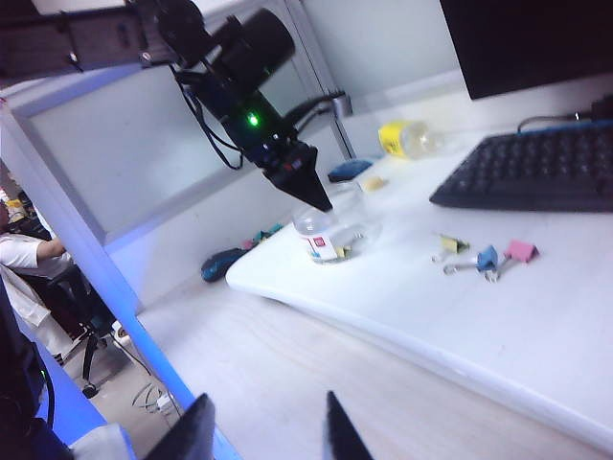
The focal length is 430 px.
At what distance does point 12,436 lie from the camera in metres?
0.431

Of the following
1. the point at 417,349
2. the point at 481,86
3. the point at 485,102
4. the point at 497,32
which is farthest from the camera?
the point at 485,102

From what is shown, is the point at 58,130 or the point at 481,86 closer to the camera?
the point at 481,86

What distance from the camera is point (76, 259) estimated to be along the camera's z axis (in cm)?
78.9

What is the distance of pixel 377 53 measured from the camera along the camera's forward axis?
84.7 cm

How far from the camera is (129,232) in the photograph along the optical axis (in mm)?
830

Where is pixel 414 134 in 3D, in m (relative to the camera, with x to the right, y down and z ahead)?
(0.170, -0.156, 0.727)

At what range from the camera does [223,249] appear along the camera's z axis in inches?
36.45

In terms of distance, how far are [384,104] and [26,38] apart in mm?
653

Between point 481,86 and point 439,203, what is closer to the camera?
point 439,203

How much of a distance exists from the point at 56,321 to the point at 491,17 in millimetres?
2436

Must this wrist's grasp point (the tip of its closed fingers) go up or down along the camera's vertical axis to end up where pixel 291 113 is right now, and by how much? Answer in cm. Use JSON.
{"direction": "up", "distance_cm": 16.3}

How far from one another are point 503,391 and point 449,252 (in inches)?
7.11

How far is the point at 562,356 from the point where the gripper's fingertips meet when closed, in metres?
0.256

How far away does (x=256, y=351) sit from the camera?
55.8cm

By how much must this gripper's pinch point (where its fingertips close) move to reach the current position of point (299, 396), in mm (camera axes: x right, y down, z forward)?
(-4, 135, 354)

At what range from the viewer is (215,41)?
0.443 m

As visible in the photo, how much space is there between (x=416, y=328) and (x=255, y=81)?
292 millimetres

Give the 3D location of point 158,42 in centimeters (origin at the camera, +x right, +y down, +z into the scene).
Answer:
(-15.2, -18.3, 43.2)

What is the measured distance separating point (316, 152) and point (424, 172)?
27.3cm

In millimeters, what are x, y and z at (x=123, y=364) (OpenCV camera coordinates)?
(-1088, 783, 2518)

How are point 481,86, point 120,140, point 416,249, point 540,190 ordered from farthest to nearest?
point 120,140
point 481,86
point 416,249
point 540,190

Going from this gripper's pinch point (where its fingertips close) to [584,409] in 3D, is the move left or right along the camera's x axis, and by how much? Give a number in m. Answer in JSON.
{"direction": "right", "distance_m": 0.162}

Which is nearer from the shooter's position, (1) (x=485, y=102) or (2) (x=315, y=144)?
(1) (x=485, y=102)

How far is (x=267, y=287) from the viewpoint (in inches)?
22.40

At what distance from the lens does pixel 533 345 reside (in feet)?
0.986

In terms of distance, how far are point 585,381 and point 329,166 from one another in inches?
33.08
